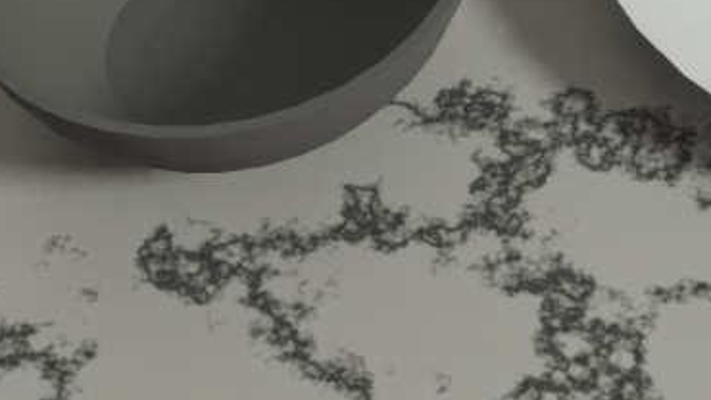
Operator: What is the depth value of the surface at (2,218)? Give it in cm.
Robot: Estimated at 41.9 cm.
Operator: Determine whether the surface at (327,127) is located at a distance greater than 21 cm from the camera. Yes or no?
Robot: Yes.
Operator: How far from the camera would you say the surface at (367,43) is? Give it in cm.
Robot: It's roughly 43.5 cm from the lens.
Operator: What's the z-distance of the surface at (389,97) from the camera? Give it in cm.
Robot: I'd say 39.2 cm.
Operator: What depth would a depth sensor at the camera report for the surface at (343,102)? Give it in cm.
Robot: That's 37.7 cm.
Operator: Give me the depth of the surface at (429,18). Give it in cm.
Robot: Depth: 38.6 cm.
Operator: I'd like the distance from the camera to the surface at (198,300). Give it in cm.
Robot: Roughly 40.0 cm.
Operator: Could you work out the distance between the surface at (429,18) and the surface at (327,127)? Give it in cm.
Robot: Estimated: 3.2 cm.
